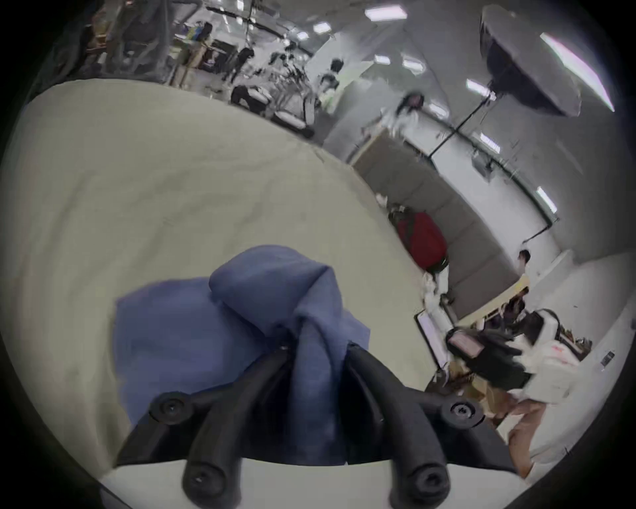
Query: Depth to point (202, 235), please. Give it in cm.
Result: 19.3 cm.
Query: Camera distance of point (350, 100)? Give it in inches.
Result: 97.4 in.
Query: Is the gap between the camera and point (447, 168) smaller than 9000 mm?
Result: Yep.
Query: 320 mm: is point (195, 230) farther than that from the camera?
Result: Nope.
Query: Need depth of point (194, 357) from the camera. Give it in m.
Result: 0.101 m.
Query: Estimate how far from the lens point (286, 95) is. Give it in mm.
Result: 2723 mm.
